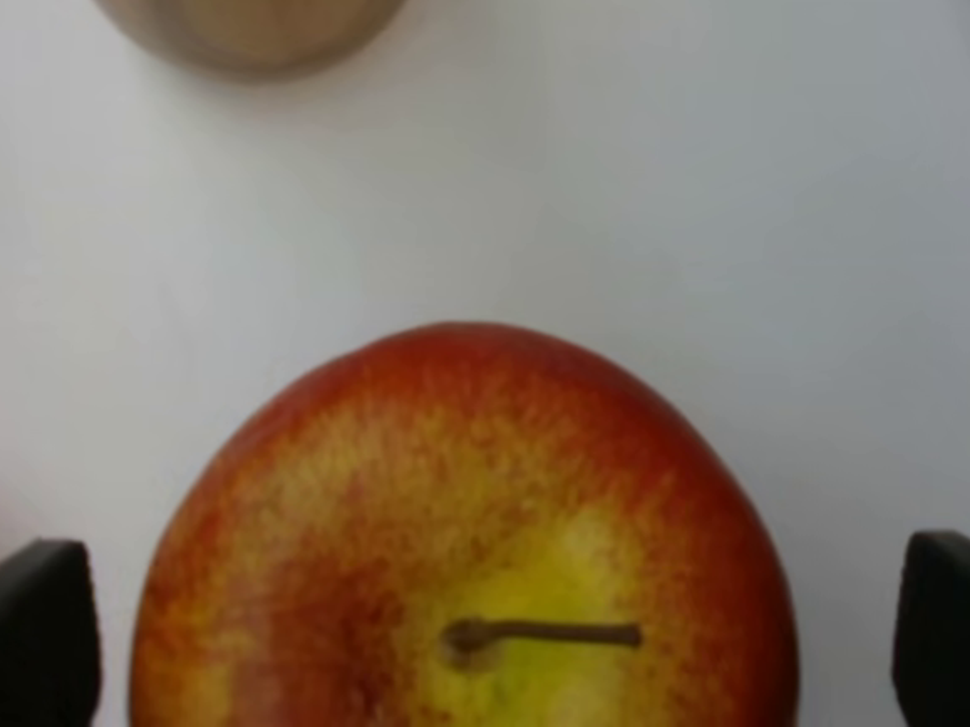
Input: Before approaching the red apple at column 463, row 545, how far must I move horizontally and vertically to be lined up?
Output: 0.5 centimetres to the left, 1.4 centimetres up
